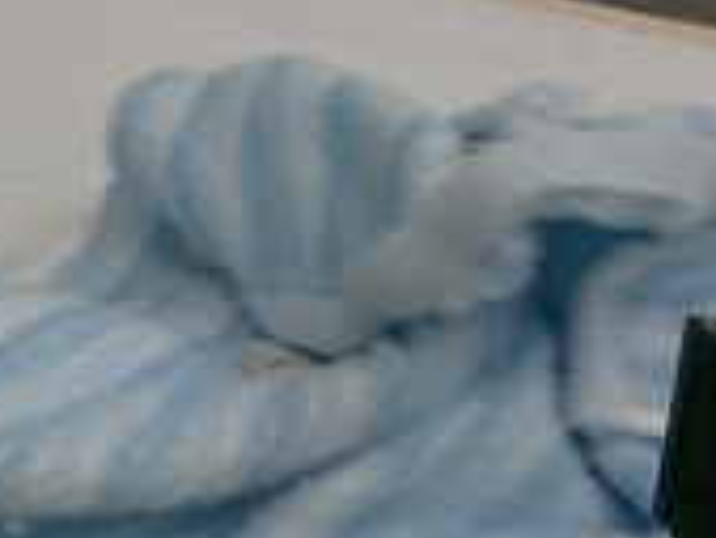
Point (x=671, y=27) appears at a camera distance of 41.1 cm.
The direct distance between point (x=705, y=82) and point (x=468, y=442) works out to 24.8 cm.
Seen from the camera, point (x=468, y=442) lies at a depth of 17.0 cm.
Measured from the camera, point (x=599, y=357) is 18.1 cm away.
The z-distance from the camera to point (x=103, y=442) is 15.4 cm.
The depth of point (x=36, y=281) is 23.0 cm.
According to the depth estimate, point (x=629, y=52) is 38.8 cm from the camera.
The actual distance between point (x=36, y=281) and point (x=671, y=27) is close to 29.3 cm.
